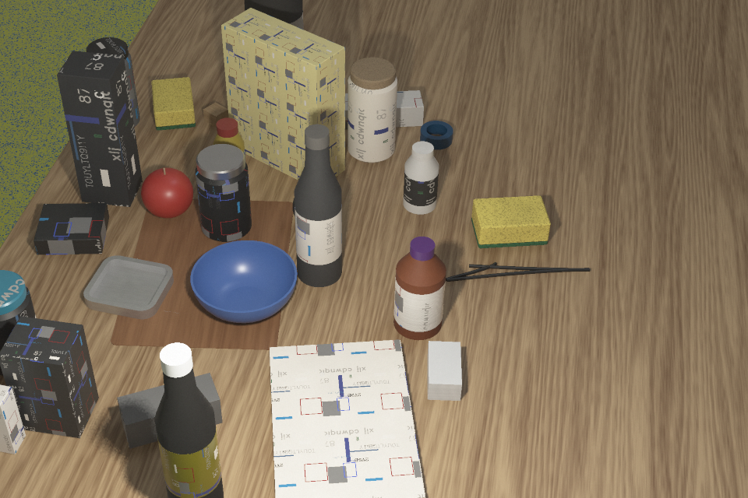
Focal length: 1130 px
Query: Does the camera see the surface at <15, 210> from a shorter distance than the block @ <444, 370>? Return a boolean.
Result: False
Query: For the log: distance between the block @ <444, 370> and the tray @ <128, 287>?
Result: Around 0.44 m
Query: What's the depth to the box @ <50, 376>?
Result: Around 1.23 m
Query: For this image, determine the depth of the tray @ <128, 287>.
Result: Around 1.48 m
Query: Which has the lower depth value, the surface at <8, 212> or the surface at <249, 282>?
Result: The surface at <249, 282>
